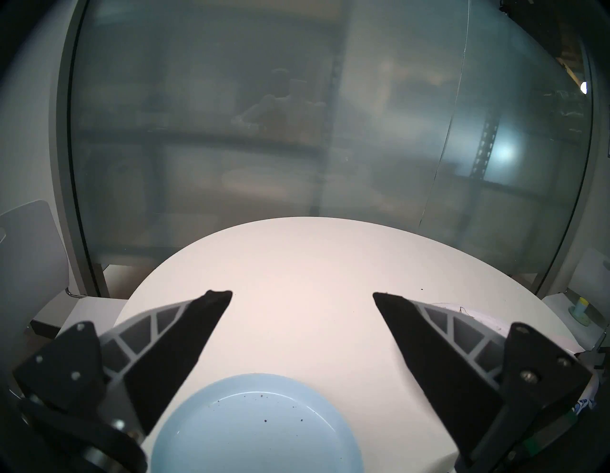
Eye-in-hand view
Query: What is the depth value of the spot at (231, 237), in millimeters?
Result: 560 mm.
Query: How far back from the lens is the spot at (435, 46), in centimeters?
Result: Looks like 68.7 cm.
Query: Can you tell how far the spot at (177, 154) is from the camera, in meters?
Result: 0.734 m from the camera.
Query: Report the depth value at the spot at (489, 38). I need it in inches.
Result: Estimated at 26.4 in.
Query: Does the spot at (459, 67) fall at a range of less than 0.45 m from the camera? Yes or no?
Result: No.
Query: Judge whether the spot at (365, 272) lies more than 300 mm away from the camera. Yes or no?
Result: Yes.
